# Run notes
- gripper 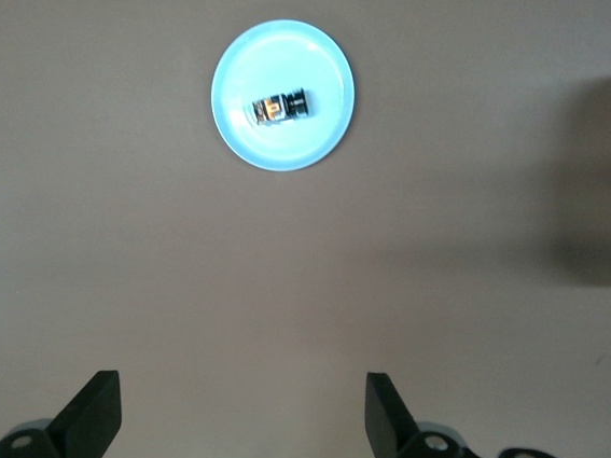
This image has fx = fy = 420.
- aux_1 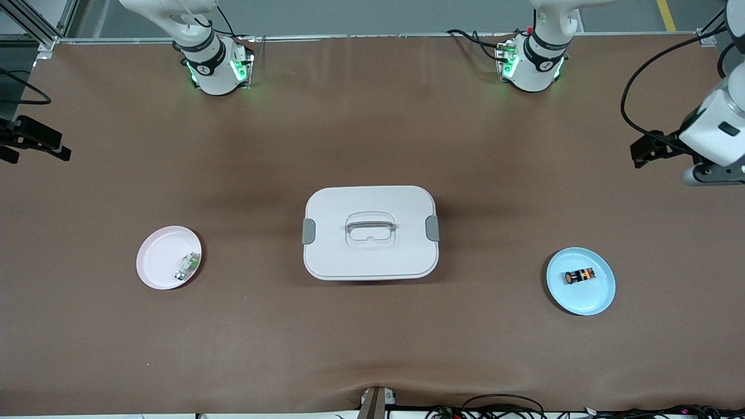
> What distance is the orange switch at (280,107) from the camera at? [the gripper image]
Approximately 52.0 centimeters.
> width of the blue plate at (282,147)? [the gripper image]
Approximately 18.6 centimeters.
